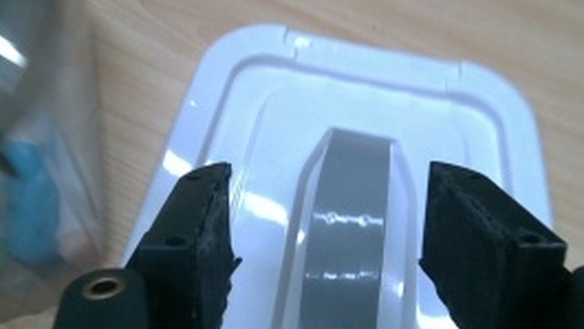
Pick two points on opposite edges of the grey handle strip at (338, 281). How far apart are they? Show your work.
Physical size ≈ 2.4 cm
Edge pixels: (302, 278), (379, 285)
Size in pixels = √((379 - 302)² + (285 - 278)²) = 77 px
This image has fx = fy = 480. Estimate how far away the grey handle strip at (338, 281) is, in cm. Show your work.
Distance = focal length × physical size / size in pixels = 480 × 2.4 / 77 = 15.0 cm
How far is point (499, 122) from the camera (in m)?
0.24
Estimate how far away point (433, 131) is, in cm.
23.7
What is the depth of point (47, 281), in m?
0.17
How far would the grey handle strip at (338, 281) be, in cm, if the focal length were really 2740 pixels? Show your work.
Distance = focal length × physical size / size in pixels = 2740 × 2.4 / 77 = 85.4 cm
